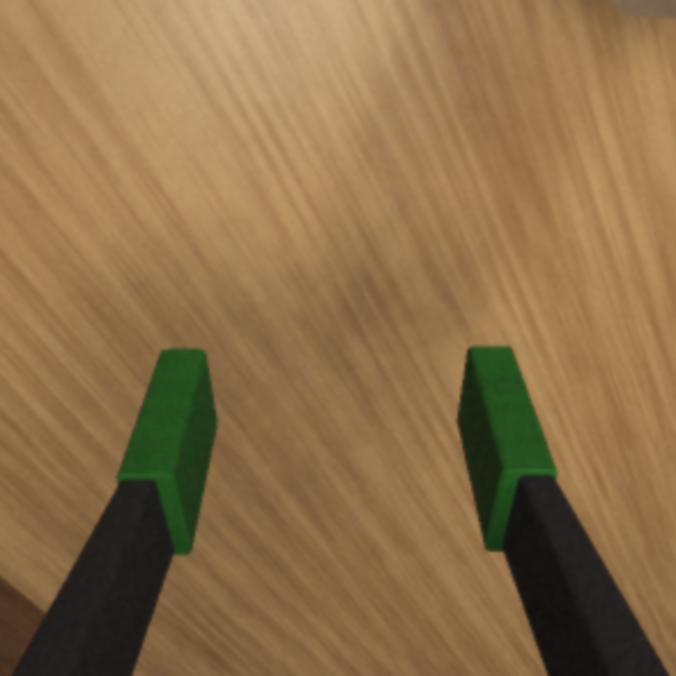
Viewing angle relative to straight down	31°
